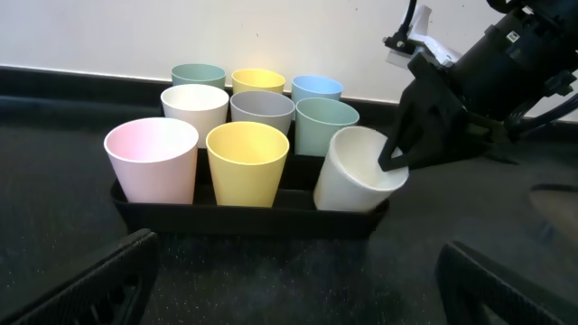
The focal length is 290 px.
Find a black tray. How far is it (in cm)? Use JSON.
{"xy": [292, 219], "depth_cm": 28.6}
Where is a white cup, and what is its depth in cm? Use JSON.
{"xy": [354, 186], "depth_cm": 26.3}
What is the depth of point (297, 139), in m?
0.382
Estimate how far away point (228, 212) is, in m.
0.273
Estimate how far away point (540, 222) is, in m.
0.389
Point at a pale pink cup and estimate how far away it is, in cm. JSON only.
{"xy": [151, 143], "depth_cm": 28.8}
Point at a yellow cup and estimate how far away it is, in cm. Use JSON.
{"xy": [247, 144], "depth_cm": 31.7}
